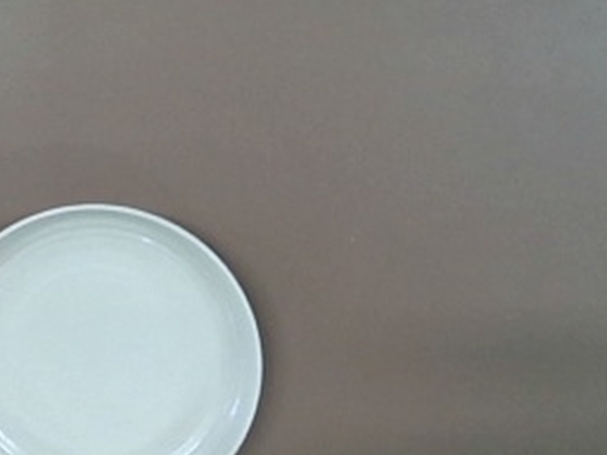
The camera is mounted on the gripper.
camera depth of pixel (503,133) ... 574 mm
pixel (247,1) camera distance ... 544 mm
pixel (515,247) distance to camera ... 584 mm
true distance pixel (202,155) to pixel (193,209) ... 33 mm
